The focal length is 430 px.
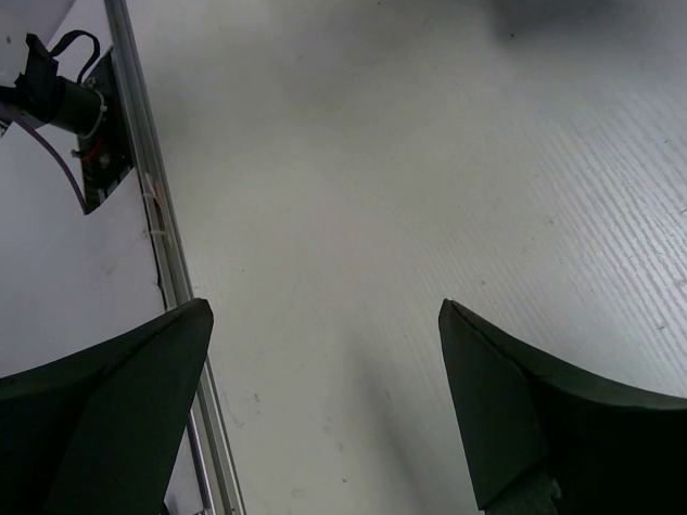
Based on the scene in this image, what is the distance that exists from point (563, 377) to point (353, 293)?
0.233m

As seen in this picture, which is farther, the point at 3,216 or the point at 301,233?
the point at 3,216

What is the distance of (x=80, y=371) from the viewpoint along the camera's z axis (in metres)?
0.083

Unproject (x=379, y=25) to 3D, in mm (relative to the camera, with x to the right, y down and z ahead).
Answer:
(29, -187, 343)

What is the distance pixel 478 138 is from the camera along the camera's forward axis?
0.917 feet

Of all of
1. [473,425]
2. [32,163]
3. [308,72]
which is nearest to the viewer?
[473,425]

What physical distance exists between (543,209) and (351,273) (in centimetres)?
13.6

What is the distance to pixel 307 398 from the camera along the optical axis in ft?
1.040

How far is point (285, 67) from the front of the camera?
39.4 cm

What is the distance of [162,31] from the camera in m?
0.536

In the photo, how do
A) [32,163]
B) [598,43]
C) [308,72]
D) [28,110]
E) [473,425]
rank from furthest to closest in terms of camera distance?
[32,163] → [28,110] → [308,72] → [598,43] → [473,425]

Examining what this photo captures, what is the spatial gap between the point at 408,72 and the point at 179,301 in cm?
30.0

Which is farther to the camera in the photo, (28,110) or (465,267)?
(28,110)

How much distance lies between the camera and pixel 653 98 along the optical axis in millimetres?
228

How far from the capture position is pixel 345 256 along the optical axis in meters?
0.321

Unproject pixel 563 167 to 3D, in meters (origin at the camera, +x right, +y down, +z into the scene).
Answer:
(0.128, -0.053, 0.247)

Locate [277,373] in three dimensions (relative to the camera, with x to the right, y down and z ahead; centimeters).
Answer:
(-5.3, 9.2, 33.7)

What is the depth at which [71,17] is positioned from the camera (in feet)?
2.317

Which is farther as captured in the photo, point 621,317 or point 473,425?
point 621,317

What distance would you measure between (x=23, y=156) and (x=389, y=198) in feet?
2.438

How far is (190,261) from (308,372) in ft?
0.601

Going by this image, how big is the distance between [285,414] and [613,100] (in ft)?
0.986

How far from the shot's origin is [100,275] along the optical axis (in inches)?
20.10
